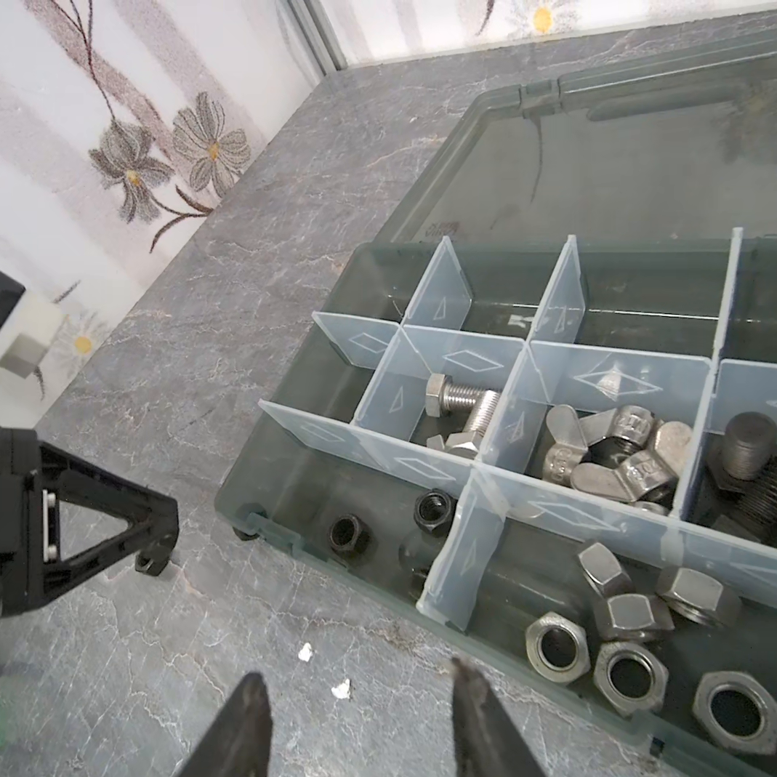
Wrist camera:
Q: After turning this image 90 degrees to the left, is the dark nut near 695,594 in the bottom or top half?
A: Top.
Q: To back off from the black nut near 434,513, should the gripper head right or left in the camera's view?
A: Left.
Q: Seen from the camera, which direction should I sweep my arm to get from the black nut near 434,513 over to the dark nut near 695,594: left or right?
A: Right.
